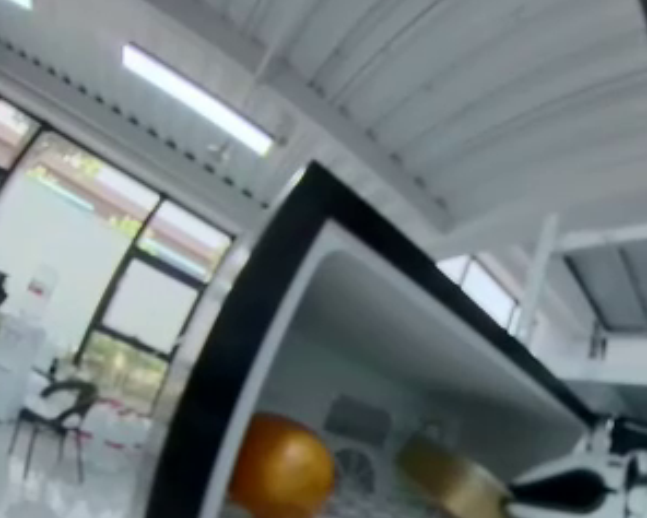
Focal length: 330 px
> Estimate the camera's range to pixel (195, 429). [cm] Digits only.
12.7
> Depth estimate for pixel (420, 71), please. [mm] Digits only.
1832
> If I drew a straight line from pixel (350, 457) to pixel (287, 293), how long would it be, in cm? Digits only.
28.9
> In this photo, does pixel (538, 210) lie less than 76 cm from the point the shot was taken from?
No.
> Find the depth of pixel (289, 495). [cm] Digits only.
15.2
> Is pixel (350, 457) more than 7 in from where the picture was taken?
Yes.
